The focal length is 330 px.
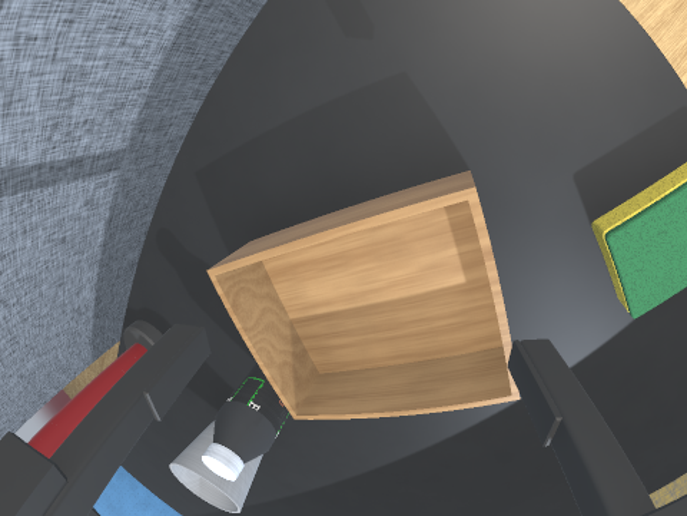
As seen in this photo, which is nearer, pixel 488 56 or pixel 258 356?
pixel 488 56

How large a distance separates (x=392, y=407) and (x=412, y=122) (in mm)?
189

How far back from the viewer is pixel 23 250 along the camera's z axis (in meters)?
0.444

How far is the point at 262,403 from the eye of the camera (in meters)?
0.239

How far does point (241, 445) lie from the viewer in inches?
8.30

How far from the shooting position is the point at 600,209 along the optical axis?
16.8 cm

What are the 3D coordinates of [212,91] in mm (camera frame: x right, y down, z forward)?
(-103, -126, 221)

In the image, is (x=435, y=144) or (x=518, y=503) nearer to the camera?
(x=435, y=144)

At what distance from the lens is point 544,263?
7.63 inches

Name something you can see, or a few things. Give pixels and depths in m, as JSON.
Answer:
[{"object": "bin", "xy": [377, 307], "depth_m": 0.244}, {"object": "sponge", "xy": [669, 234], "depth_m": 0.130}, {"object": "bottle", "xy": [245, 424], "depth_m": 0.219}, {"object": "cup", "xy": [203, 488], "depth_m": 0.306}]

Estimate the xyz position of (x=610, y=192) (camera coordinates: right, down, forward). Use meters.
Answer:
(0.168, -0.042, 0.161)

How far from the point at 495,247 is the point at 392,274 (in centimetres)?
7.3

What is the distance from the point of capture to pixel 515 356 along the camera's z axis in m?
0.092

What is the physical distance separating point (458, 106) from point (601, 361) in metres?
0.227

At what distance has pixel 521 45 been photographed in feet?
0.485

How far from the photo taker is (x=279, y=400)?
0.824 feet

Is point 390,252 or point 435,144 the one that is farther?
point 390,252
